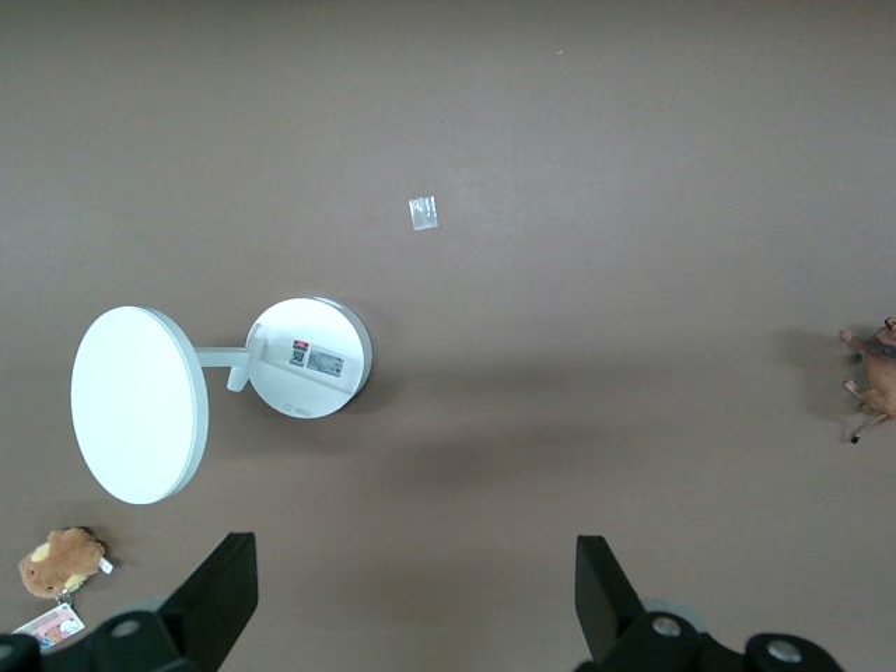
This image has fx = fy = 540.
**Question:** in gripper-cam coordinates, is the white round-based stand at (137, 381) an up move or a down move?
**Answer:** up

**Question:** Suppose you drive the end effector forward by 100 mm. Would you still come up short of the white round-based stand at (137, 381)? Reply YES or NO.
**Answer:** YES

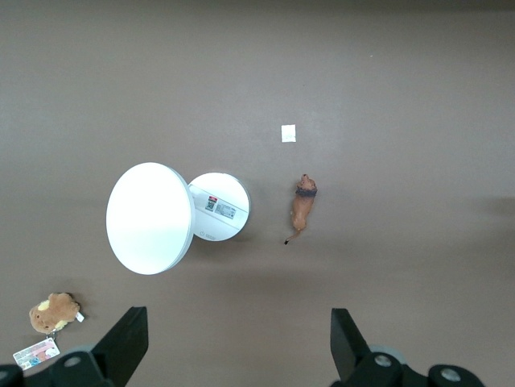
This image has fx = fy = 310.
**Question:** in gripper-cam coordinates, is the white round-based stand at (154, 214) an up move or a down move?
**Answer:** up

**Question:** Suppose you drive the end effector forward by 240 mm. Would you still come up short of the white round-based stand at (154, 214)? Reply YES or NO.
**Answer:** NO

